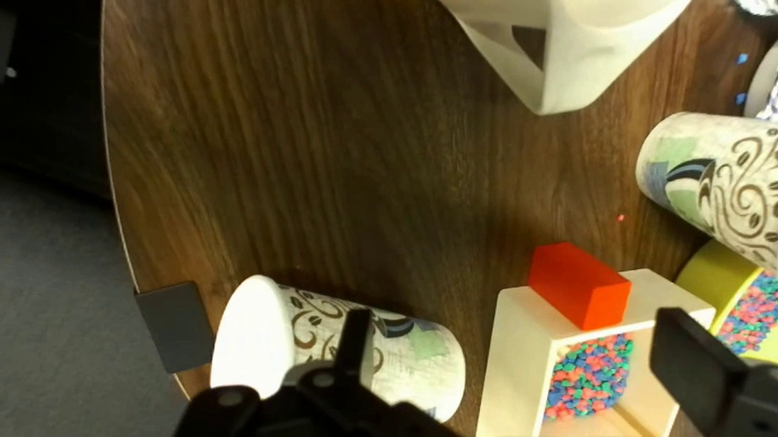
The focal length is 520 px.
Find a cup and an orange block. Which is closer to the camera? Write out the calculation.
Cup: at (764, 182), depth ≈ 26.3 cm
Orange block: at (577, 283), depth ≈ 31.1 cm
Compare the depths: 26.3 < 31.1
Answer: cup
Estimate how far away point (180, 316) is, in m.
0.265
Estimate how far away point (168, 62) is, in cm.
21.7
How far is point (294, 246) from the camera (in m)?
0.278
